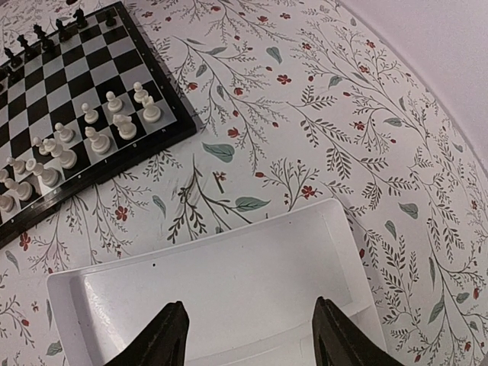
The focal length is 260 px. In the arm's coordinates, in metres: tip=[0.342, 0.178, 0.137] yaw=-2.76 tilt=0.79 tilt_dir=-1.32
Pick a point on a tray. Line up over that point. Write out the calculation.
Tray: at (229, 282)
Going straight down, the gripper lands at: (230, 290)
Gap right in the image ~ -0.001 m
Gap up in the image ~ 0.007 m
Image right, in the arm's axes = (cos(yaw), sin(yaw)) = (cos(-2.76), sin(-2.76)) = (-0.928, -0.372)
Image up, in the arm's axes = (-sin(yaw), cos(yaw)) = (0.372, -0.928)
Move = gap right * image right + gap up * image up = -0.001 * (-0.928, -0.372) + 0.007 * (0.372, -0.928) = (0.004, -0.006) m
New position = tip + move = (0.342, 0.178) + (0.004, -0.006) = (0.346, 0.172) m
Length of the move = sqrt(0.004**2 + (-0.006)**2) = 0.007 m
Lined up before moving (within 0.02 m)? 0.007 < 0.02, so yes
